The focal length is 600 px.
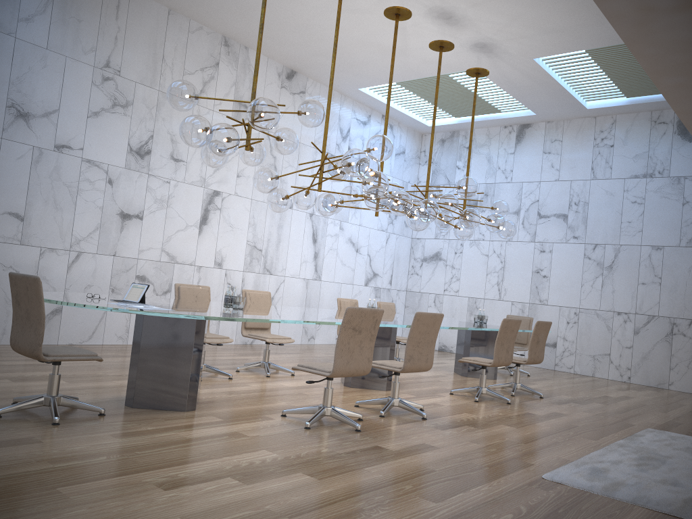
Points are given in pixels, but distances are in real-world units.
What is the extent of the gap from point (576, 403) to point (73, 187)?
7.13m

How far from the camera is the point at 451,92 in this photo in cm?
1150

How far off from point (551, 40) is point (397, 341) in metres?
5.03

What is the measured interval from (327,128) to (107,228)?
375 cm

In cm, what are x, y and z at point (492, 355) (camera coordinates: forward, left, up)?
(917, -225, -146)

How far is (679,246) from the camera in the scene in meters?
10.5

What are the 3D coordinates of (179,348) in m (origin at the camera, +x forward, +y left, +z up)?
(4.87, 1.35, -0.72)

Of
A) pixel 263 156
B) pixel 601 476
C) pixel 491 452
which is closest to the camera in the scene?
pixel 601 476

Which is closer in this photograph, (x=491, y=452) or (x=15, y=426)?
(x=15, y=426)

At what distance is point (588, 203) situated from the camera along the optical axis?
1161 cm

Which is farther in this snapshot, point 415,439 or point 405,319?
point 405,319

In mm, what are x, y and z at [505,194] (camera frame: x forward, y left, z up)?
(12725, -3393, 1385)

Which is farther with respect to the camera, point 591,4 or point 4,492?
point 591,4

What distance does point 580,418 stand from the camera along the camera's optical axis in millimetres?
6535

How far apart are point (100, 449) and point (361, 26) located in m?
7.13

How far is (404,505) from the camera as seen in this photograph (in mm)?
3236

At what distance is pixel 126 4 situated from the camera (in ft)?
27.5

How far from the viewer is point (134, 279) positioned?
28.5ft

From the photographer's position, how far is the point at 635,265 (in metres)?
10.9

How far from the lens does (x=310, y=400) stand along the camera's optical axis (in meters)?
5.93

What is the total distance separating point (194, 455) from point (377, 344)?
11.7ft

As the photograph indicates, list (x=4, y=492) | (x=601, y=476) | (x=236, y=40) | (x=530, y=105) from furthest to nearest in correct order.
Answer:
(x=530, y=105) → (x=236, y=40) → (x=601, y=476) → (x=4, y=492)

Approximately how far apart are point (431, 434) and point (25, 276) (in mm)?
3333
